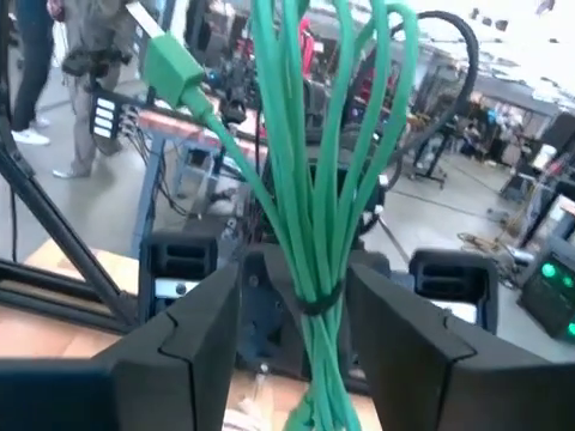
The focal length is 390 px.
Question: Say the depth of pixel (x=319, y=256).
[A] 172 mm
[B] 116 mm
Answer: [B] 116 mm

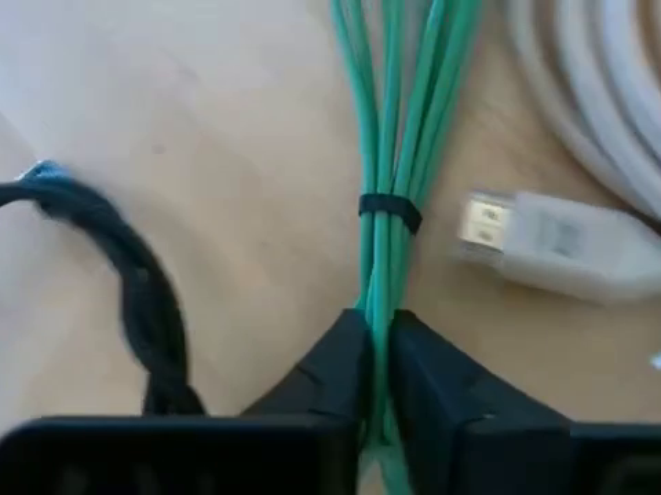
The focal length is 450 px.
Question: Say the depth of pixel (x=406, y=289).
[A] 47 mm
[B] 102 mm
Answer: [B] 102 mm

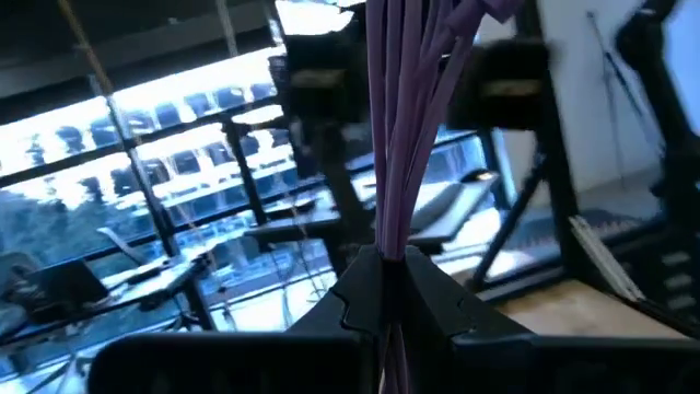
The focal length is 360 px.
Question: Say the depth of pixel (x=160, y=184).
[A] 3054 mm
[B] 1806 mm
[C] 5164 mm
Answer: [A] 3054 mm

